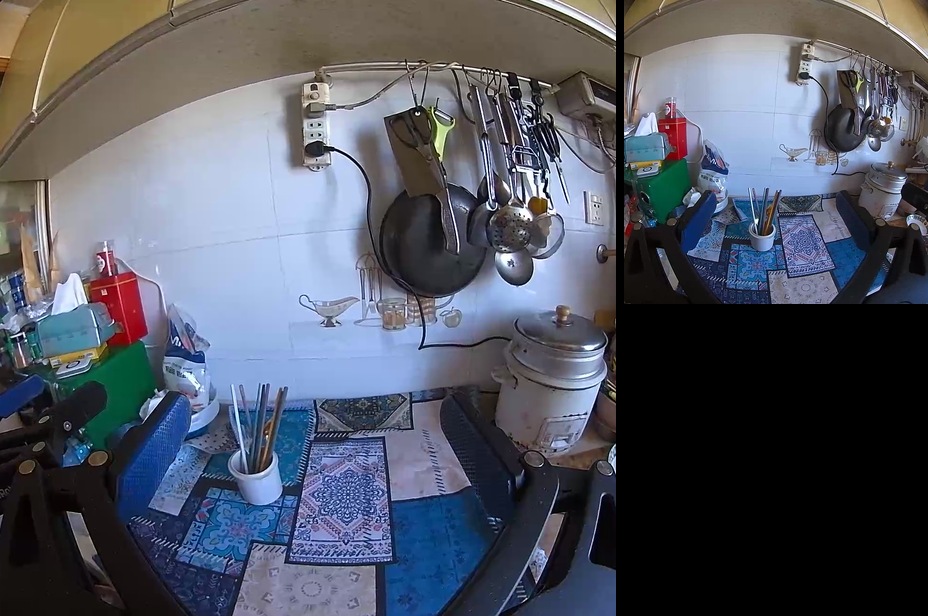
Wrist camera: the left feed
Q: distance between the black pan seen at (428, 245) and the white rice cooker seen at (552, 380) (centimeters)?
35.3cm
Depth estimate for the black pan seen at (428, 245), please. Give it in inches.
20.5in
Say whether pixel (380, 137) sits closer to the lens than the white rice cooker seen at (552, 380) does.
no
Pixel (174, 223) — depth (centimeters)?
67.6cm
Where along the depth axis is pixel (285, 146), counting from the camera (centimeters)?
58.3cm
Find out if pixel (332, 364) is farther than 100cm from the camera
no
